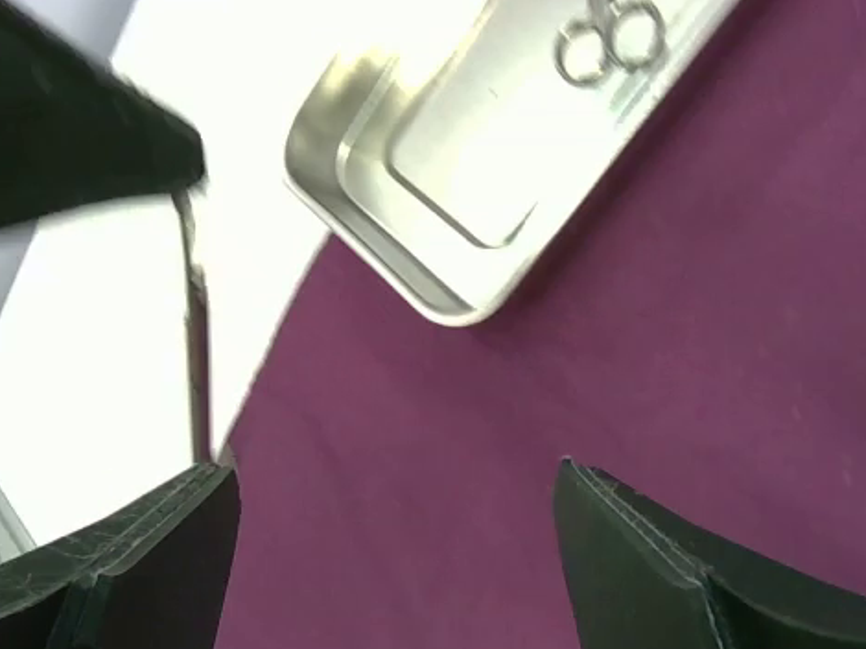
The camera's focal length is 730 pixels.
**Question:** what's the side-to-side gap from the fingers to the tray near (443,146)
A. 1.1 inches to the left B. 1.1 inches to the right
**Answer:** B. 1.1 inches to the right

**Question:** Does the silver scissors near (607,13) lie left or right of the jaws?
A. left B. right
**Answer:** B. right

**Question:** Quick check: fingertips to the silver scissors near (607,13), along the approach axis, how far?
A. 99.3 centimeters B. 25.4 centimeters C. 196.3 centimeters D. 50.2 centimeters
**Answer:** B. 25.4 centimeters

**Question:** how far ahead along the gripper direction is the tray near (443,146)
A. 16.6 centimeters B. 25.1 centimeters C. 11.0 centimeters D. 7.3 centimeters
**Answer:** B. 25.1 centimeters

